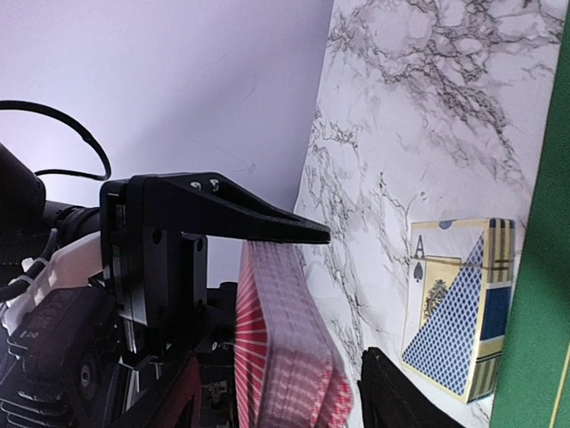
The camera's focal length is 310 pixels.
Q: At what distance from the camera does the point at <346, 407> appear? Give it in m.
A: approximately 0.057 m
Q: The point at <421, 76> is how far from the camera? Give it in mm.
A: approximately 195 mm
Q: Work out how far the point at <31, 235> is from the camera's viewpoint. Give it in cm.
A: approximately 14.0 cm
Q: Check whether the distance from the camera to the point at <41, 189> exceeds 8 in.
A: no
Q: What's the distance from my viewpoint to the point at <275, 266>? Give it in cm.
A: approximately 10.1 cm
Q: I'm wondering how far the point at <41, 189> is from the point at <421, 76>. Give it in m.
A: approximately 0.265 m
